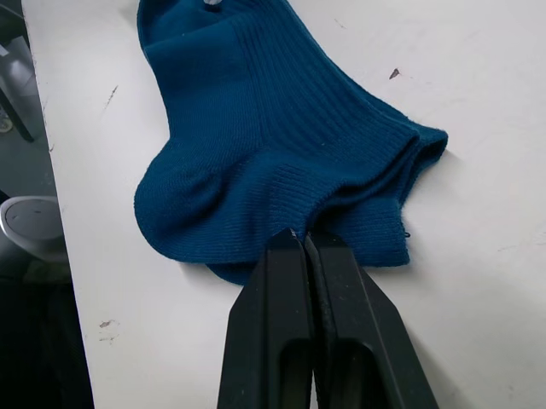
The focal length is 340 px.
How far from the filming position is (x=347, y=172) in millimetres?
110

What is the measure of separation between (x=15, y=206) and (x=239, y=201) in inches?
11.36

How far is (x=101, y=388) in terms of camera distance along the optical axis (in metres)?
0.12

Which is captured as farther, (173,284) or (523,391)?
(173,284)

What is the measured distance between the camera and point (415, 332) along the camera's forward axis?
98 millimetres

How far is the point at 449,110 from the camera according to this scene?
0.428 feet

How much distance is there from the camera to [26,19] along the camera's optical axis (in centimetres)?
26.7

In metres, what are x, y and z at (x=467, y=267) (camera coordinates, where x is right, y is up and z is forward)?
(0.060, -0.020, 0.103)

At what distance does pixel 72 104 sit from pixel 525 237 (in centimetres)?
23.6

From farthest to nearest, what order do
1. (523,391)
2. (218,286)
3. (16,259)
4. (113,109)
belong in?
(16,259), (113,109), (218,286), (523,391)

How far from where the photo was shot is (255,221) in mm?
112

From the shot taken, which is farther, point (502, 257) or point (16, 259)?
point (16, 259)

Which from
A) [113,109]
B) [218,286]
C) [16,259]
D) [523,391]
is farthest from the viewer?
[16,259]

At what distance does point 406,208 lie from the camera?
0.11 meters

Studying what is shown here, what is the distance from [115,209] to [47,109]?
0.342 ft

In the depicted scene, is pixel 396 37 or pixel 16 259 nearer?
pixel 396 37

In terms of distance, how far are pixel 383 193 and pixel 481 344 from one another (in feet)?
0.17

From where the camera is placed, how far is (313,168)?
4.50 inches

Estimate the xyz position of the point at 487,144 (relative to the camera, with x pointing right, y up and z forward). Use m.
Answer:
(0.077, 0.021, 0.118)

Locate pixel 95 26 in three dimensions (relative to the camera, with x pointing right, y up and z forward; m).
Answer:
(-0.126, 0.126, 0.235)

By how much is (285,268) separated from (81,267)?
0.380 feet

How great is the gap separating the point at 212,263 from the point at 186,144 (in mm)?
58

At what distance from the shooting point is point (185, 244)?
0.391ft
